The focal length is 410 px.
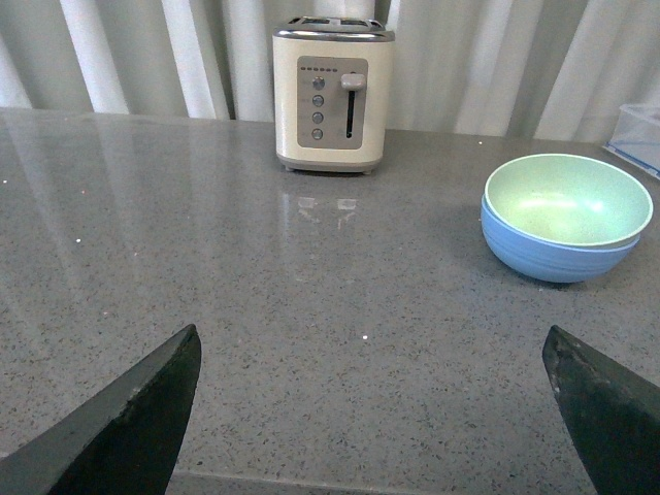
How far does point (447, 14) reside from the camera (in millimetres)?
671

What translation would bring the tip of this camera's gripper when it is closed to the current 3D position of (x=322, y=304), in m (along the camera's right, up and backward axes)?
(-0.015, -0.021, -0.243)

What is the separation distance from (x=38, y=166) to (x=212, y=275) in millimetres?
388

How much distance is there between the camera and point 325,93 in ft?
1.654

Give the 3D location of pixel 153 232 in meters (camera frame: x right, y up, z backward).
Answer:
(-0.186, 0.022, -0.432)

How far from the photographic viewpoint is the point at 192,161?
607 mm

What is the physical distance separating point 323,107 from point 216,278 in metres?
0.270

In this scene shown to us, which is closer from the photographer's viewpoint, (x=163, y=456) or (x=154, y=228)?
(x=163, y=456)

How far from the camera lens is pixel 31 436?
8.95 inches

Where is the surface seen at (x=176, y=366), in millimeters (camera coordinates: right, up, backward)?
(-32, -23, -85)

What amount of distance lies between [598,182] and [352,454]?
0.347m

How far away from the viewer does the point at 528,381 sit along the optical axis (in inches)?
11.07

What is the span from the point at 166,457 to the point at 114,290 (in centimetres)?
30.4

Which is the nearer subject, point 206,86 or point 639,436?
point 639,436

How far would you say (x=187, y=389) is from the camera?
0.299 feet

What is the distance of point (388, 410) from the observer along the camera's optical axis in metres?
0.255

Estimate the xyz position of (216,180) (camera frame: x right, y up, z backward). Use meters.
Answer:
(-0.153, 0.098, -0.553)

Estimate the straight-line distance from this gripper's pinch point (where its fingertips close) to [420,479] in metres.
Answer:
0.157

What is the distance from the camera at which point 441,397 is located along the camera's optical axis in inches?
10.46

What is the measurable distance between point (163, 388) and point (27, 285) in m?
0.351

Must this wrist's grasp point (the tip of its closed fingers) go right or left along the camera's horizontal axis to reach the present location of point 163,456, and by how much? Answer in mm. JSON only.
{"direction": "left", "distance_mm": 43}

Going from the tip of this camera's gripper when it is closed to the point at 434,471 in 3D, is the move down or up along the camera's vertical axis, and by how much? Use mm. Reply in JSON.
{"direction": "down", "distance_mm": 97}

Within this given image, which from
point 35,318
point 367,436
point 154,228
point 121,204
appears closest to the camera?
point 367,436

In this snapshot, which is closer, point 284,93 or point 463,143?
point 284,93

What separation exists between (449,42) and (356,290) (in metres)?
0.540

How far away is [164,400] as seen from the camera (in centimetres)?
8.1

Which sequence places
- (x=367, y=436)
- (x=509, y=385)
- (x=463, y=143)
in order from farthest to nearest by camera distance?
(x=463, y=143) > (x=509, y=385) > (x=367, y=436)
